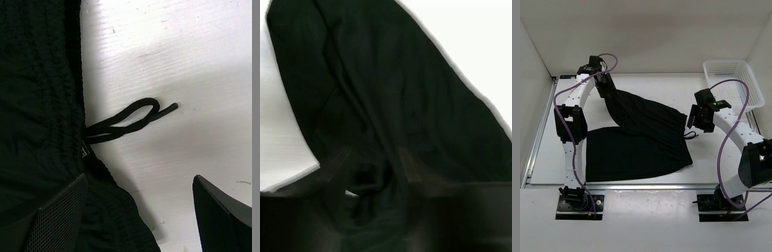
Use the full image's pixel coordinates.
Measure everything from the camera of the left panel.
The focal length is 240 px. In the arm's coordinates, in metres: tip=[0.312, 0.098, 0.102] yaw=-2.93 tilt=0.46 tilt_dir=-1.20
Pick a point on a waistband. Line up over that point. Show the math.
Waistband: at (61, 123)
Spot straight below the gripper: (150, 129)
Error right in the picture ≈ -0.076 m
Error up in the picture ≈ 0.011 m
Picture right, in the arm's axes = (cos(yaw), sin(yaw)) = (cos(-2.93), sin(-2.93)) = (-0.978, -0.210)
Picture up, in the arm's axes = (-sin(yaw), cos(yaw)) = (0.210, -0.978)
Move = error right × picture right + error up × picture up = -0.076 × (-0.978, -0.210) + 0.011 × (0.210, -0.978) = (0.077, 0.005) m
Target = tip + move = (0.312, 0.098) + (0.077, 0.005) = (0.389, 0.103) m
Length of the move = √(0.077² + 0.005²) = 0.077 m
Already lined up (within 0.02 m)? 0.077 ≥ 0.02, so no
